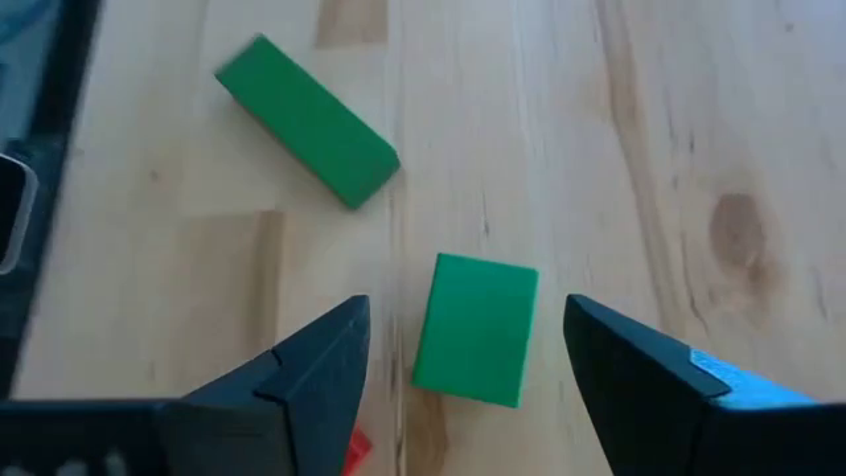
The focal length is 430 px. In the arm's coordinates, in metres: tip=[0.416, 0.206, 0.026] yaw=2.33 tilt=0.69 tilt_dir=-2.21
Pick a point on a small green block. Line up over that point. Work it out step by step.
Small green block: pixel (476, 328)
Going straight down, the gripper lands at: (475, 318)
Gap right in the image ≈ 0.001 m
Gap up in the image ≈ -0.002 m
Image right, in the arm's axes = (cos(yaw), sin(yaw)) = (cos(2.33), sin(2.33)) = (-0.688, 0.725)
Image up, in the arm's axes = (-sin(yaw), cos(yaw)) = (-0.725, -0.688)
Move = gap right * image right + gap up * image up = 0.001 * (-0.688, 0.725) + (-0.002) * (-0.725, -0.688) = (0.001, 0.002) m
Target = tip + move = (0.416, 0.206) + (0.001, 0.002) = (0.417, 0.208) m
Length of the move = sqrt(0.001^2 + 0.002^2) = 0.002 m
Lined up to begin with (within 0.02 m)? 0.002 < 0.02, so yes
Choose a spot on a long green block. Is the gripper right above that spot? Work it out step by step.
Long green block: pixel (308, 103)
Going straight down, the gripper lands at: (475, 318)
Gap right in the image ≈ -0.058 m
Gap up in the image ≈ 0.078 m
Image right, in the arm's axes = (cos(yaw), sin(yaw)) = (cos(2.33), sin(2.33)) = (-0.688, 0.725)
Image up, in the arm's axes = (-sin(yaw), cos(yaw)) = (-0.725, -0.688)
Move = gap right * image right + gap up * image up = -0.058 * (-0.688, 0.725) + 0.078 * (-0.725, -0.688) = (-0.017, -0.096) m
Target = tip + move = (0.416, 0.206) + (-0.017, -0.096) = (0.399, 0.110) m
Length of the move = sqrt((-0.017)^2 + (-0.096)^2) = 0.097 m
Lined up (within 0.02 m)? 0.097 >= 0.02, so no
